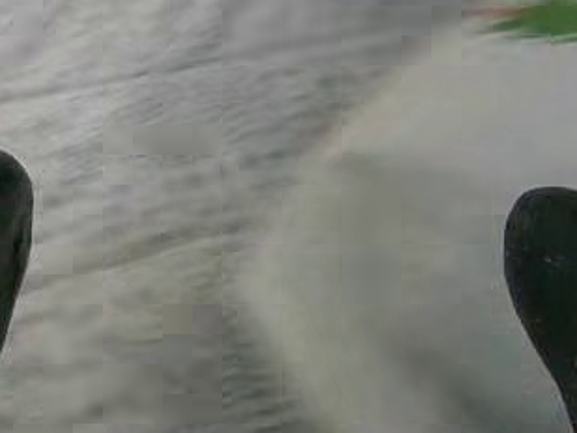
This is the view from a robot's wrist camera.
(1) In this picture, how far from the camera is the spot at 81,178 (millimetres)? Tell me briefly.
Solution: 311 mm from the camera.
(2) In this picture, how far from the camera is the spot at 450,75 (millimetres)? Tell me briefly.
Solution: About 257 mm.
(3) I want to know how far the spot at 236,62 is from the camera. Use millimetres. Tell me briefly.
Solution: I'd estimate 379 mm.
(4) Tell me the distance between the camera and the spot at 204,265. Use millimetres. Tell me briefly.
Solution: Roughly 298 mm from the viewpoint.
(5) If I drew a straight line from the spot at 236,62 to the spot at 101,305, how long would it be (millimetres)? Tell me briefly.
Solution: My estimate is 157 mm.
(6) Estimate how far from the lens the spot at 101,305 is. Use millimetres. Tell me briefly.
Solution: Maybe 277 mm.
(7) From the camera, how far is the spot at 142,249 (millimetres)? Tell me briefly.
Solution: Depth: 296 mm.
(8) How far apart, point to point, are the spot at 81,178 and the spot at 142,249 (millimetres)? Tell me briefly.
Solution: Roughly 44 mm in a straight line.
